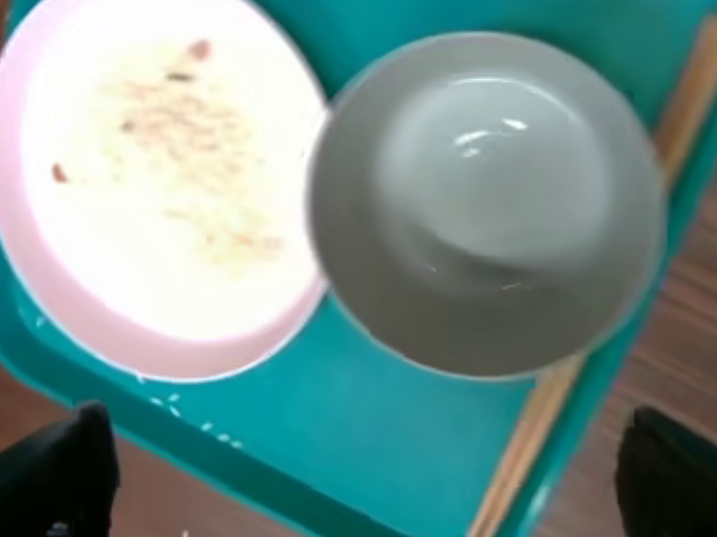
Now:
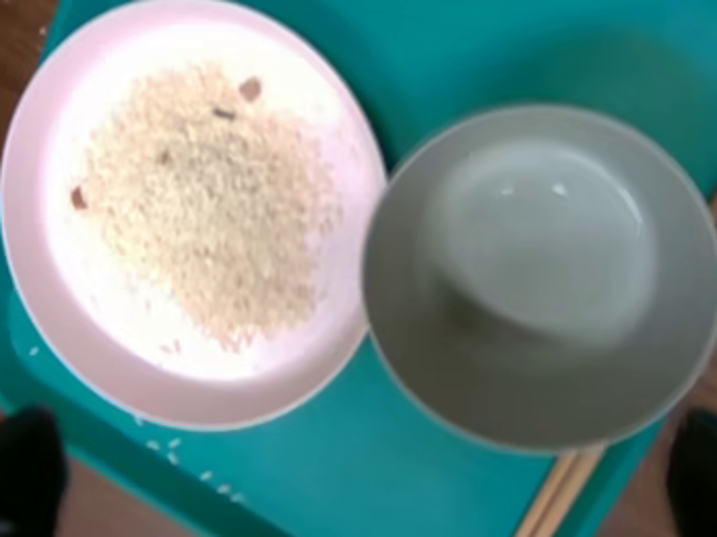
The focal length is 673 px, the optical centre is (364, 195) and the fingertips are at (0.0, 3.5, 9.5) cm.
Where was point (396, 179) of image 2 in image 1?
[329, 126]
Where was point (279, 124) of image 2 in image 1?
[231, 82]
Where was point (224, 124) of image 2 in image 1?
[178, 87]
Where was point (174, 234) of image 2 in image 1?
[146, 198]
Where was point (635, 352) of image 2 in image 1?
[594, 274]
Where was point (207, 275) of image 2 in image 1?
[180, 235]
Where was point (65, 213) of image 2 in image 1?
[46, 188]
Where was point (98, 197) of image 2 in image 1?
[74, 170]
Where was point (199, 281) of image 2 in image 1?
[174, 242]
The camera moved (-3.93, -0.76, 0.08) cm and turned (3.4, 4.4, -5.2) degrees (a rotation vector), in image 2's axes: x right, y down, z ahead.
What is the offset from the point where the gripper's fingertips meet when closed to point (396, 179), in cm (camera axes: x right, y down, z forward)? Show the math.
Match in image 1: (329, 126)
Lens distortion: small
With the camera's turn undone = (329, 126) rotated by (-3.4, -4.4, 5.2) degrees = (282, 161)
Parallax in x = 282 − 396 = -114 px
Pixels from centre = 282 − 364 = -82 px
Depth = (focal length × move right − pixels from centre × move ahead) / parallax = (673 × (-3.93) − (-82) × 0.08) / (-114) = (-2644.89 − (-6.56)) / (-114) = -2638.33 / (-114) = 23.1 cm
Right of the camera = (x − centre x) × depth / focal length = (396 − 364) × 23.1 / 673 = 1.1 cm
Down from the camera = (y − centre y) × depth / focal length = (179 − 195) × 23.1 / 673 = -0.5 cm
Offset = (right, down, depth) − fingertips = (1.1, -0.5, 23.1) − (0.0, 3.5, 9.5) = (1.1, -4.0, 13.6) cm
Would closing now pinch that exact spot? no
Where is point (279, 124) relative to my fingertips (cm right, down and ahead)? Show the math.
Match in image 1: (231, 82)
Lens distortion: small
With the camera's turn undone = (231, 82) rotated by (-3.4, -4.4, 5.2) degrees = (187, 107)
Parallax in x = 187 − 279 = -92 px
Pixels from centre = 187 − 364 = -177 px
Depth = (focal length × move right − pixels from centre × move ahead) / parallax = (673 × (-3.93) − (-177) × 0.08) / (-92) = (-2644.89 − (-14.16)) / (-92) = -2630.73 / (-92) = 28.6 cm
Right of the camera = (x − centre x) × depth / focal length = (279 − 364) × 28.6 / 673 = -3.6 cm
Down from the camera = (y − centre y) × depth / focal length = (124 − 195) × 28.6 / 673 = -3.0 cm
Offset = (right, down, depth) − fingertips = (-3.6, -3.0, 28.6) − (0.0, 3.5, 9.5) = (-3.6, -6.5, 19.1) cm
Would closing now pinch that exact spot? no
